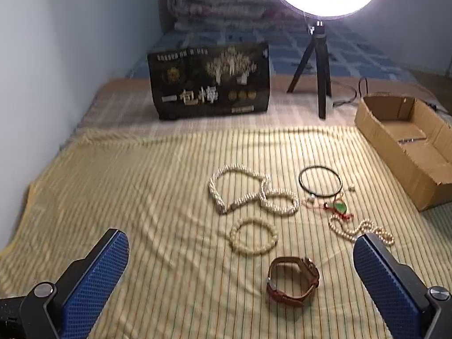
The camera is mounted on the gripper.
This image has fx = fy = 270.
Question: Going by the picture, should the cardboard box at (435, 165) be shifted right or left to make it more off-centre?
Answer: Right.

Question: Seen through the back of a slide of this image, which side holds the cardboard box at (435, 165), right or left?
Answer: Left.

